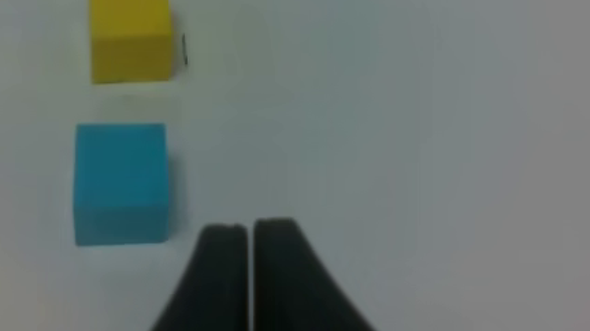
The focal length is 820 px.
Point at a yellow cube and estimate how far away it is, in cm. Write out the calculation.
Pixel: (132, 22)
Opposite edges: (91, 30), (172, 27)
Size in the image = √((172 - 91)² + (30 - 27)²) = 81 px
Physical size ≈ 3.8 cm
Distance = focal length · physical size / size in the image = 820 · 3.8 / 81 = 38.5 cm
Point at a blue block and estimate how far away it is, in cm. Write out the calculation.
Pixel: (122, 168)
Opposite edges: (121, 125), (121, 244)
Size in the image = 244 - 125 = 119 px
Physical size ≈ 5.2 cm
Distance = focal length · physical size / size in the image = 820 · 5.2 / 119 = 35.8 cm
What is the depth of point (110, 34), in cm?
38.4
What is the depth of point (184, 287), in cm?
9.6
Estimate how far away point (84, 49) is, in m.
0.425
